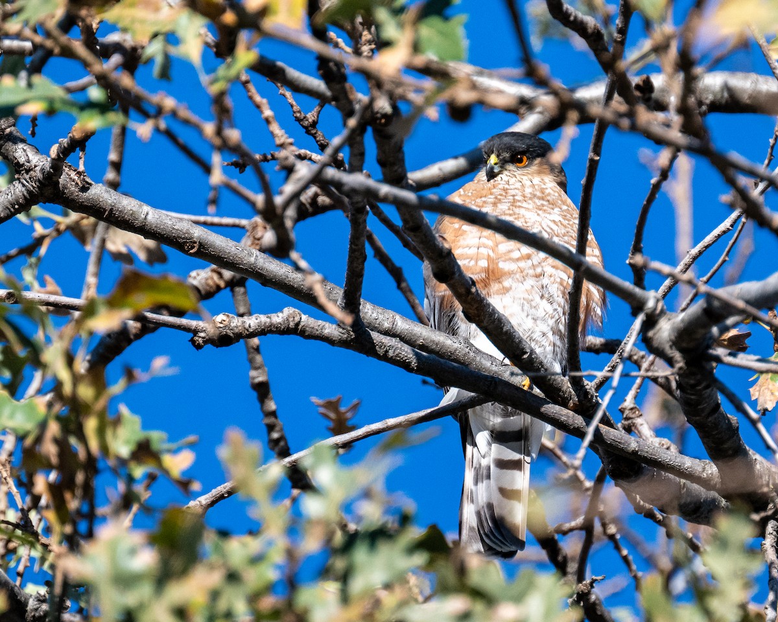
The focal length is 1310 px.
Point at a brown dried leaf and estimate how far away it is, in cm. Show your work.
Location: (119, 242)
Edge pixels: (67, 225), (166, 259)
Span in pixels = √((166 − 67)² + (259 − 225)²) = 105 px
Real span ≈ 6.4 cm
Depth = focal length × real span / span in pixels = 1310 × 6.4 / 105 = 79.8 cm
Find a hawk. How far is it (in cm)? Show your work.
Location: (524, 306)
Edge pixels: (493, 555), (524, 135)
Span in pixels = √((524 − 493)² + (555 − 135)²) = 421 px
Real span ≈ 29.7 cm
Depth = focal length × real span / span in pixels = 1310 × 29.7 / 421 = 92.4 cm
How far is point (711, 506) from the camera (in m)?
0.706
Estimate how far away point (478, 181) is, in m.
1.039
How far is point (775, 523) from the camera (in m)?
0.699
